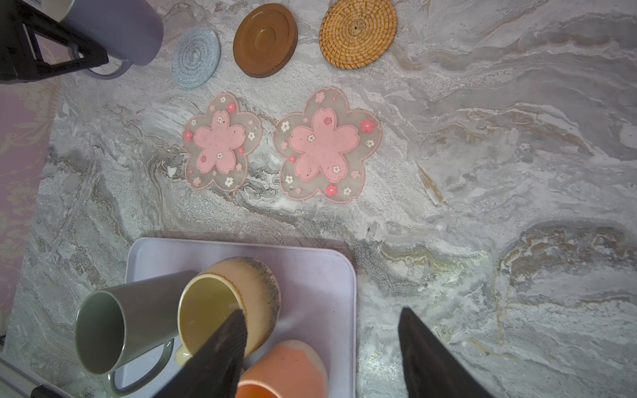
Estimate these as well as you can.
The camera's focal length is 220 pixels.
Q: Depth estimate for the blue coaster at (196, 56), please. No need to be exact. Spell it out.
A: Thirty-nine centimetres.
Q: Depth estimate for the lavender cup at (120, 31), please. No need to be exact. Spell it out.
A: Twenty-six centimetres.
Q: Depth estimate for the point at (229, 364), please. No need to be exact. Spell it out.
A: Eight centimetres.
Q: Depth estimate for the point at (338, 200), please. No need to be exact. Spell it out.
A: Thirty centimetres.
